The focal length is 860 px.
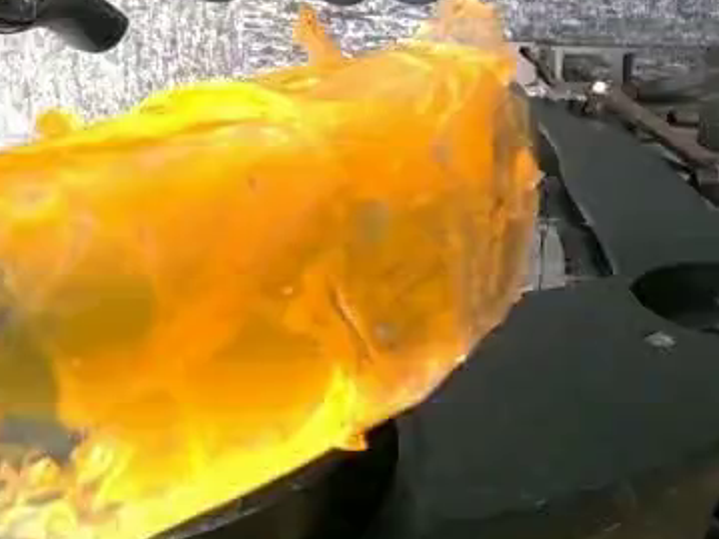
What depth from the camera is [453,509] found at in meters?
0.148

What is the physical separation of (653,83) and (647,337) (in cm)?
42.4

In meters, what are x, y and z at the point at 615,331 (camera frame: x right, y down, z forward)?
(0.060, 0.015, 0.219)

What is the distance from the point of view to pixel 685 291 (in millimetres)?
257

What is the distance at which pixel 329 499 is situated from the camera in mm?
136

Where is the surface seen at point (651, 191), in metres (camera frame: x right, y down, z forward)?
(0.108, -0.030, 0.342)

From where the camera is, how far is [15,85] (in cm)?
91.7

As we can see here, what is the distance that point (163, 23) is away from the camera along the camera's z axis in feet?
2.584

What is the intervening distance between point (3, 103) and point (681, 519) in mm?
930

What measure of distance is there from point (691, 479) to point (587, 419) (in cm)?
2.0

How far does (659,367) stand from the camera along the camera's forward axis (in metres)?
0.202

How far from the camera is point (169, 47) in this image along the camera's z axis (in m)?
0.794

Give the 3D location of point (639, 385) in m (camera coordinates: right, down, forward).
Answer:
(0.058, 0.024, 0.193)

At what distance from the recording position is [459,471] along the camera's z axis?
0.159m

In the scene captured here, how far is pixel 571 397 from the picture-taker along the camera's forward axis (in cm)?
18.8

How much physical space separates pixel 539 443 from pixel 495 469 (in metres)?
0.014
